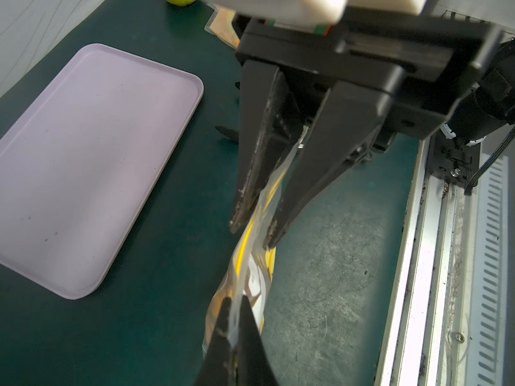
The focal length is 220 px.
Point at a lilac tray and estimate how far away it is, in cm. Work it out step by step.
Pixel: (46, 205)
Opposite edges: (10, 268), (126, 53)
Apparent size = √((126 − 10)² + (268 − 53)²) = 244 px
Actual size ≈ 38.6 cm
Distance = focal length × actual size ÷ apparent size = 220 × 38.6 ÷ 244 = 34.8 cm
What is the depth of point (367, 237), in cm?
31.3
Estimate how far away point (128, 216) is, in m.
0.320
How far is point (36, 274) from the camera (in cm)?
29.3
